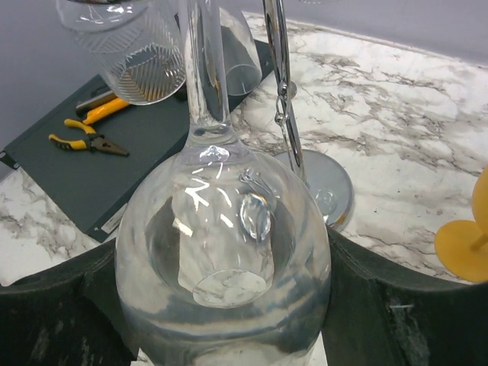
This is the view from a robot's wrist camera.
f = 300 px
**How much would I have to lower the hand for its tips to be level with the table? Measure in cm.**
23.9 cm

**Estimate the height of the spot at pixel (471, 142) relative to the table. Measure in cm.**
0.0 cm

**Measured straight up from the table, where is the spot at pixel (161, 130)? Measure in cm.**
4.5 cm

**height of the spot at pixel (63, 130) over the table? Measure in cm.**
4.8 cm

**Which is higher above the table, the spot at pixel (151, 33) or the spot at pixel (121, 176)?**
the spot at pixel (151, 33)

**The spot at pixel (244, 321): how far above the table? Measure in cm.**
29.4 cm

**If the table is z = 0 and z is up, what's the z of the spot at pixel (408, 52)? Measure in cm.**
0.0 cm

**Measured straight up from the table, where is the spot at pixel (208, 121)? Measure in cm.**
30.7 cm

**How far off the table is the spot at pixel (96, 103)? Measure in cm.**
6.4 cm

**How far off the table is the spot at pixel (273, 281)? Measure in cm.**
29.8 cm

